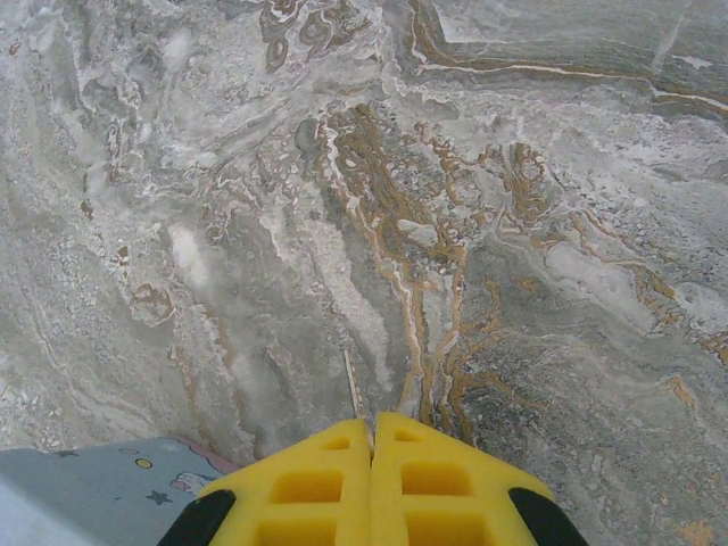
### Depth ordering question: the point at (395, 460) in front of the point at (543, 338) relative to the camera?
yes

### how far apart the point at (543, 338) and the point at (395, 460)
Approximately 0.092 m.

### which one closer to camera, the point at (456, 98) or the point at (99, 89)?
Going with the point at (456, 98).

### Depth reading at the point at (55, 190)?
I'd say 0.216 m.

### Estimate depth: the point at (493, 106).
0.171 m or so.

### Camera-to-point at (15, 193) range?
Estimated at 0.222 m.

